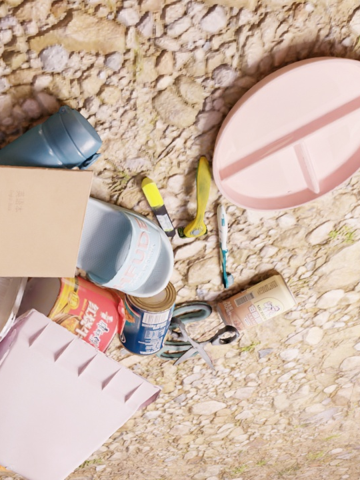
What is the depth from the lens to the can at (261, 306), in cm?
98.0
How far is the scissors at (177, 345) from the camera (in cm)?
103.6
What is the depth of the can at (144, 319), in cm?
91.5
